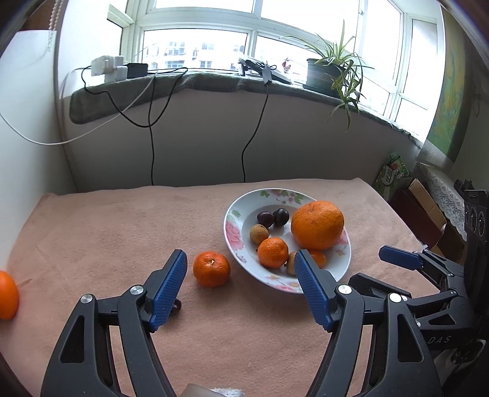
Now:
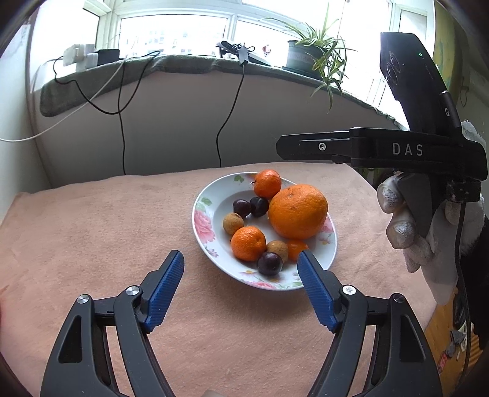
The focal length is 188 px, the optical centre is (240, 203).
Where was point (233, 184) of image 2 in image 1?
[259, 199]
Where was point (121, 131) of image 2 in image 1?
[151, 143]
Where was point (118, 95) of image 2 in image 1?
[149, 109]
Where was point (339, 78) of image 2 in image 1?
[356, 97]
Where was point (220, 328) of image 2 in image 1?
[244, 326]
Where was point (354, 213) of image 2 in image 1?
[368, 228]
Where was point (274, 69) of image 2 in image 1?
[295, 88]
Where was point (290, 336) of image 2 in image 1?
[306, 336]
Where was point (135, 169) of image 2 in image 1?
[163, 179]
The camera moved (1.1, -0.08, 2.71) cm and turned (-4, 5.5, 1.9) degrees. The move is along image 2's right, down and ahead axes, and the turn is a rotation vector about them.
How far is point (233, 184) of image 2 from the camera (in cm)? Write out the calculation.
Match in image 1: (259, 199)
Lens distortion: small
With the camera's turn undone = (259, 199) rotated by (4, -5.5, -1.9) degrees = (241, 186)
Disparity in x = 241 - 233 = 8 px, too small to triangulate
Depth by eye ≈ 26.6 cm
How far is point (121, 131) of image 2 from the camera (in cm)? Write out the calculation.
Match in image 1: (151, 143)
Lens distortion: too large to triangulate
Depth by eye ≈ 33.1 cm
